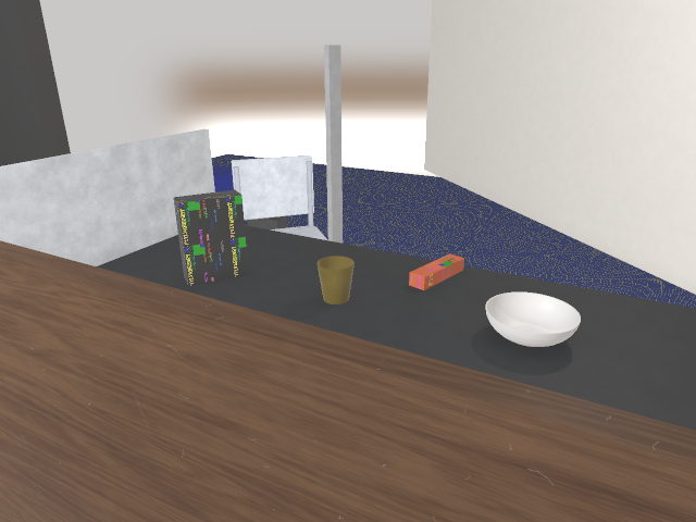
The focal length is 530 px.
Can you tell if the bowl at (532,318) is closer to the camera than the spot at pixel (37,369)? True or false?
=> false
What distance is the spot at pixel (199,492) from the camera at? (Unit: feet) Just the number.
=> 1.1
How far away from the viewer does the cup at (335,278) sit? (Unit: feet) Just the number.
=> 4.1
